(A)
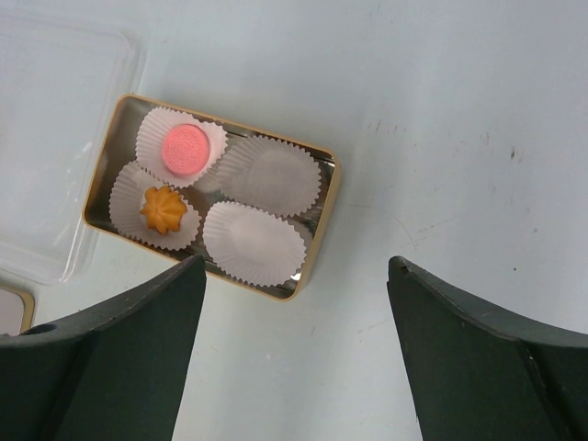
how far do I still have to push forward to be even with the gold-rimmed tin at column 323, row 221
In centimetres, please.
Looks like 9.5 centimeters.
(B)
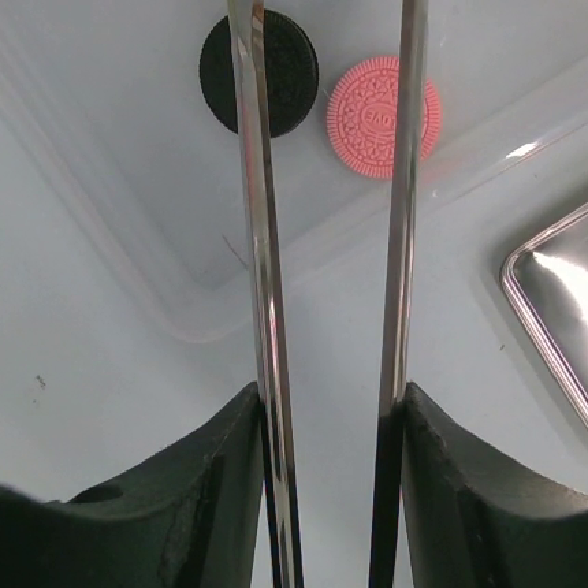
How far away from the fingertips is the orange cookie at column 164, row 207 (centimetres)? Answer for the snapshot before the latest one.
Close to 20.1 centimeters.
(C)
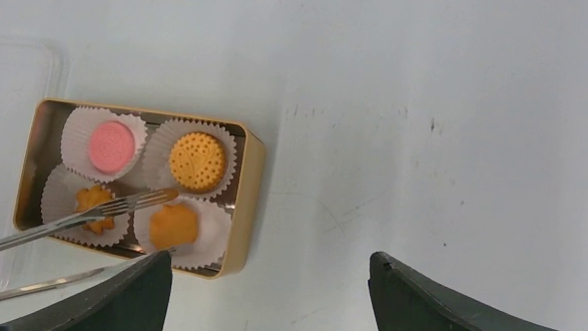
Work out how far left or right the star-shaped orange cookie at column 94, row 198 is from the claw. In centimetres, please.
15.5 centimeters to the left.
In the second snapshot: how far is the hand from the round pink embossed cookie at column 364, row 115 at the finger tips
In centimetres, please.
My estimate: 11.7 centimeters.
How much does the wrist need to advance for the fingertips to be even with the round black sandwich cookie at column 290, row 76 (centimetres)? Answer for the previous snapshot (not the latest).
It's 12.2 centimeters.
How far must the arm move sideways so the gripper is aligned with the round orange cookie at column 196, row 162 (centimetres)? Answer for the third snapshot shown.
Just about 6.0 centimeters to the left.
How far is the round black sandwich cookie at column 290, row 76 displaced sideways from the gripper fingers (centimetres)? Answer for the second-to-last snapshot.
1.6 centimeters to the left to line up with the round black sandwich cookie at column 290, row 76.
